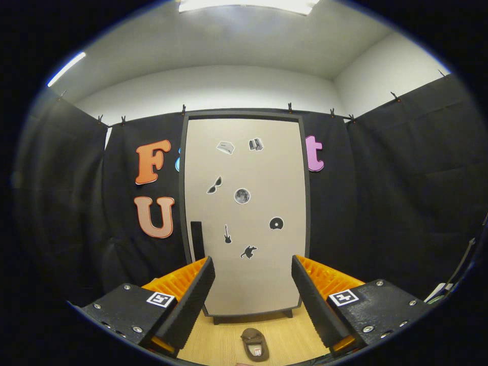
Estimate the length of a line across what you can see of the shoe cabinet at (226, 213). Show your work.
Physical size ~ 34.2 cm
Edge pixels: (182, 214), (309, 212)
Apparent size = sqrt((309 - 182)**2 + (214 - 212)**2) = 127 px
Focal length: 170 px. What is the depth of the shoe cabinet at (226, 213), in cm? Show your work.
Distance from the camera = focal length * physical size / apparent size = 170 * 34.2 / 127 = 45.8 cm
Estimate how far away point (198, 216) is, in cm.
40.6
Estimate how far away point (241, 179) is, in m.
0.427
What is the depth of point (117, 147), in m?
0.901
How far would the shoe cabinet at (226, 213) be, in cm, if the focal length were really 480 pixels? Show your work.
Distance from the camera = focal length * physical size / apparent size = 480 * 34.2 / 127 = 129.3 cm
